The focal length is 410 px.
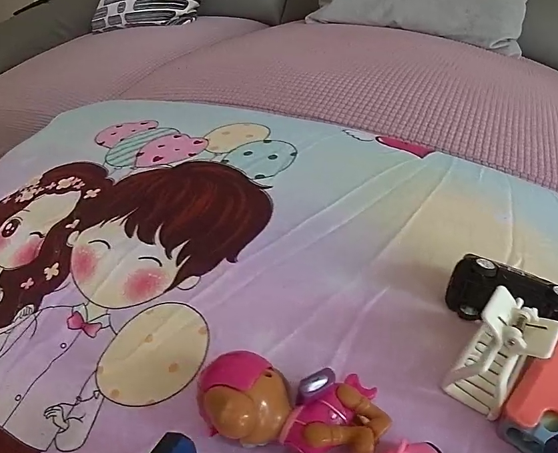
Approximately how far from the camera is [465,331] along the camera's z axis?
0.191m

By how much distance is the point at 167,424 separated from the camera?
0.558 feet

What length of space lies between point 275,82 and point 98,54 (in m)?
0.553

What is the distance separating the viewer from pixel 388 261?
9.11 inches

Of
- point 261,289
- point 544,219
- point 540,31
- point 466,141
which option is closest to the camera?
point 261,289

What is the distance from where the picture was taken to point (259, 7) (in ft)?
3.114

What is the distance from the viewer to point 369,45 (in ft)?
1.927

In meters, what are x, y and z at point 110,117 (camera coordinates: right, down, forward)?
(-0.198, -0.134, 0.440)

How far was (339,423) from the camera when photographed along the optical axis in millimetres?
146

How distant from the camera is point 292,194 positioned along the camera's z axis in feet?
0.936

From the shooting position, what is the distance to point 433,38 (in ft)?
2.082

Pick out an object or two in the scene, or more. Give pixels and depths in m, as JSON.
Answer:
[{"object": "cloth", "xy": [368, 235], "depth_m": 0.249}]

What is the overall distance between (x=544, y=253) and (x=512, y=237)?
24mm

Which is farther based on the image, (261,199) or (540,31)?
(540,31)

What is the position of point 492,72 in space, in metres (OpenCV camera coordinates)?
(0.290, -0.243, 0.514)

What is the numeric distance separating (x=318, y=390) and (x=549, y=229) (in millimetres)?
211

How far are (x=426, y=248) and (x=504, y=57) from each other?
1.845 feet

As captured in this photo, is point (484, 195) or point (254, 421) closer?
point (254, 421)
